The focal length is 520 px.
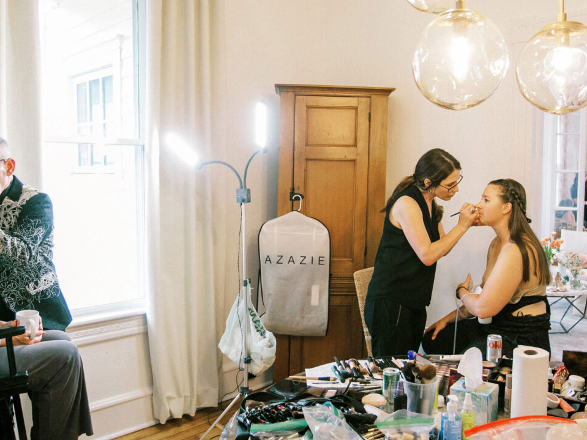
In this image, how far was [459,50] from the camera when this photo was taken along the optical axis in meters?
1.17

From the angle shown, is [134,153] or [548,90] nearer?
[548,90]

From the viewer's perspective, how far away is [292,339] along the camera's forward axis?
328 cm

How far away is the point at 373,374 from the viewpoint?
182 centimetres

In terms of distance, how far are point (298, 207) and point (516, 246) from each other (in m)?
1.42

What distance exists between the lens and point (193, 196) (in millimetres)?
3025

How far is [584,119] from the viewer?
4767mm

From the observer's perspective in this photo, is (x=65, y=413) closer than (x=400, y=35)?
Yes

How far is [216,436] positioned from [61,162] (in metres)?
1.71

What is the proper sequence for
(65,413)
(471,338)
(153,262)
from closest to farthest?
(65,413) < (471,338) < (153,262)

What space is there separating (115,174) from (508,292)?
7.10 ft

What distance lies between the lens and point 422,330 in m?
2.73

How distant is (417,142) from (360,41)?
2.82 feet

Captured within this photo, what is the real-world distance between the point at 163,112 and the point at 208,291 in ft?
3.57

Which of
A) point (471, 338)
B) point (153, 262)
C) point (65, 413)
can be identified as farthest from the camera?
point (153, 262)

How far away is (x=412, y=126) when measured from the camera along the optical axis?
3.43 meters

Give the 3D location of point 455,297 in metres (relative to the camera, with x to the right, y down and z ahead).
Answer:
(1.01, 0.48, 3.19)

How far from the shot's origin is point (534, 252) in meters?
2.21

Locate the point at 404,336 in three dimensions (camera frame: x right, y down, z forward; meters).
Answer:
(0.56, 0.58, 2.60)

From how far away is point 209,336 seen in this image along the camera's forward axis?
3.21 m

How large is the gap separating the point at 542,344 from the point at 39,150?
2440 mm

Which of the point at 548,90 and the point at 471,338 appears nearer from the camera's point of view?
the point at 548,90

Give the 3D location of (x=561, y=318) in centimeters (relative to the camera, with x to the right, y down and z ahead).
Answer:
(228, 84, 436)
